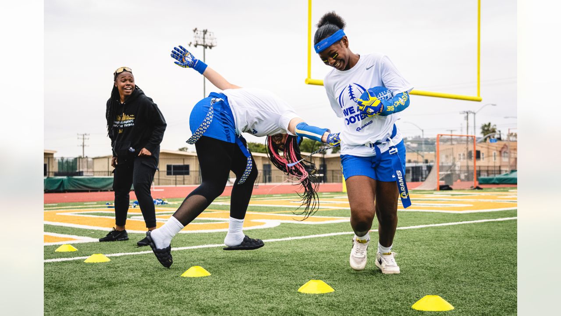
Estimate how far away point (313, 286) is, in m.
2.939
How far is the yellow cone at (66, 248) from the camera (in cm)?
462.1
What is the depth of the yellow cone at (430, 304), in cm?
254.3
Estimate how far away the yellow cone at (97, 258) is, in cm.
399.8
